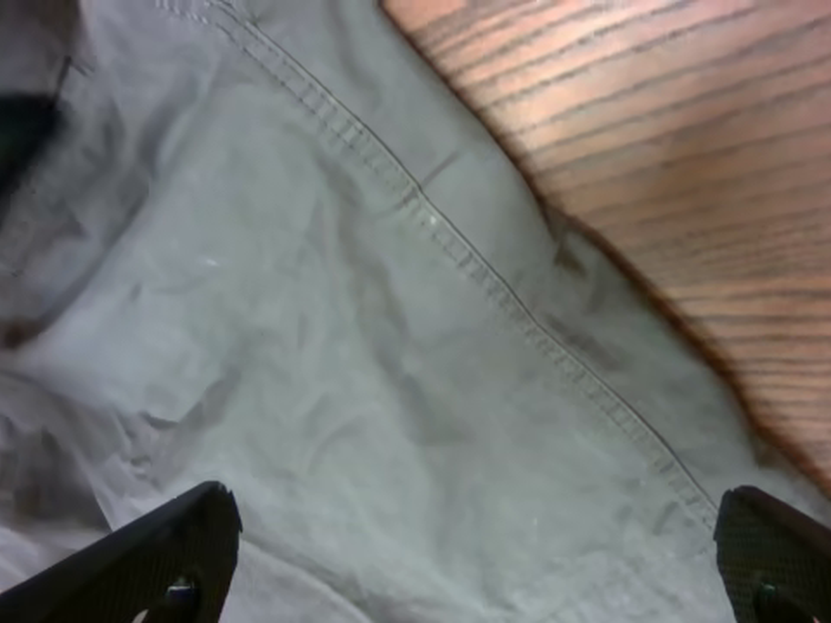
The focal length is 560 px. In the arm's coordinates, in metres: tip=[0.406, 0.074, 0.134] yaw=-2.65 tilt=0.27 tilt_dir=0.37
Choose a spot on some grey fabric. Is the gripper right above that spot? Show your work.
Grey fabric: at (279, 308)
Going straight down, the gripper lands at: (574, 263)
Gap right in the picture ≈ -0.139 m
Gap up in the picture ≈ -0.035 m
Picture right, in the arm's axes = (cos(yaw), sin(yaw)) = (cos(-2.65), sin(-2.65)) = (-0.882, -0.472)
Picture up, in the arm's axes = (-sin(yaw), cos(yaw)) = (0.472, -0.882)
Move = gap right × picture right + gap up × picture up = -0.139 × (-0.882, -0.472) + (-0.035) × (0.472, -0.882) = (0.106, 0.096) m
Target = tip + move = (0.406, 0.074) + (0.106, 0.096) = (0.512, 0.170) m
Distance to move = √(0.106² + 0.096²) = 0.143 m
Lined up (within 0.02 m)? 0.143 ≥ 0.02, so no
